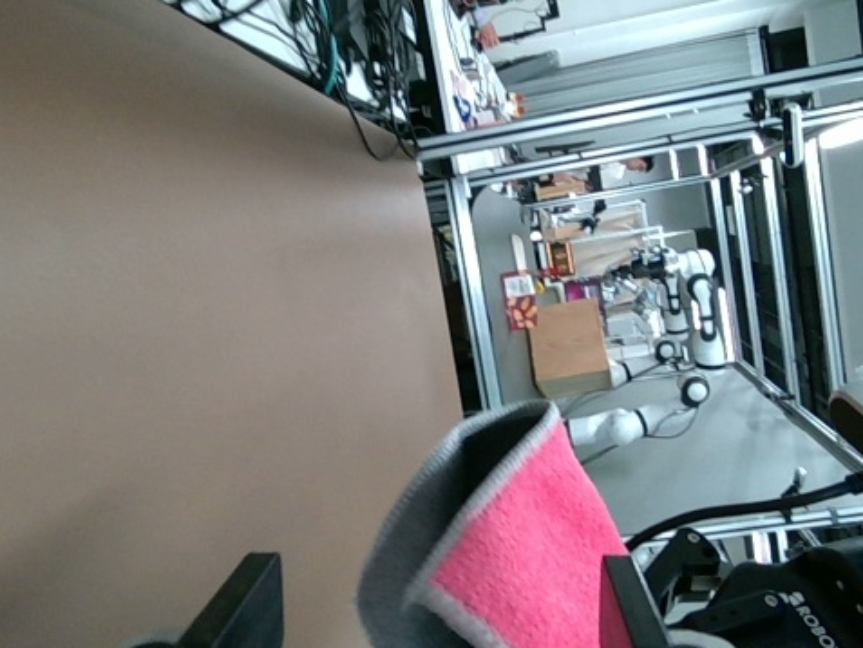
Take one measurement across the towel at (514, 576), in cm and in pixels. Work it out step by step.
Physical size ≈ 7.4 cm
Edge pixels: (373, 647), (615, 526)
Apparent size = √((615 − 373)² + (647 − 526)²) = 271 px
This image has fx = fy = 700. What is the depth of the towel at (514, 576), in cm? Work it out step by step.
Distance from the camera = focal length × physical size / apparent size = 700 × 7.4 / 271 = 19.1 cm
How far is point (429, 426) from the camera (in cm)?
123.7
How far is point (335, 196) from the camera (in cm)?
94.9
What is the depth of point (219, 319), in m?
0.60
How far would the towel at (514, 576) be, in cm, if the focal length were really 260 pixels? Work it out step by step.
Distance from the camera = focal length × physical size / apparent size = 260 × 7.4 / 271 = 7.1 cm
